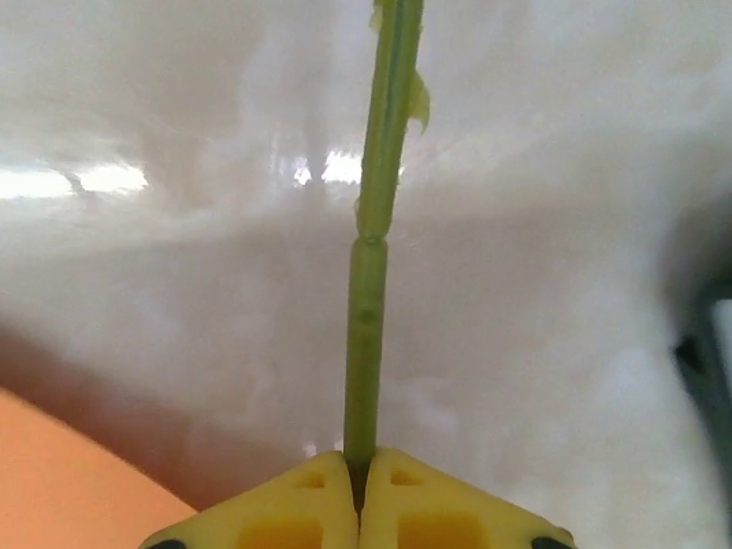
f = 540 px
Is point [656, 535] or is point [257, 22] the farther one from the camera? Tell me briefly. Point [656, 535] lies farther out.
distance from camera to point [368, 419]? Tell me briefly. It's 9.5 cm away.
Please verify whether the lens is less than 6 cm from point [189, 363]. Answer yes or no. No.
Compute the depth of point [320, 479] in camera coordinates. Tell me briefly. I'd say 8.0 cm.
